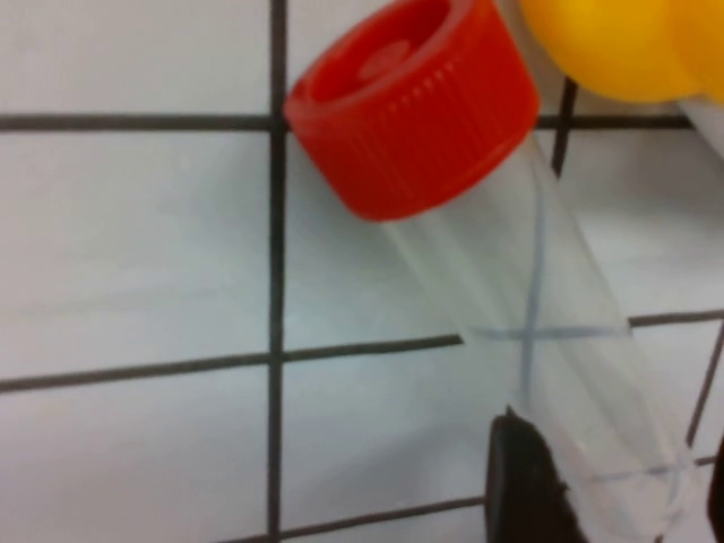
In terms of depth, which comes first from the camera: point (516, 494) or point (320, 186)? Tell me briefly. Point (516, 494).
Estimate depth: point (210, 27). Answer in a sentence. That's 104 millimetres.
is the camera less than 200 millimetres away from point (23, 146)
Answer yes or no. Yes
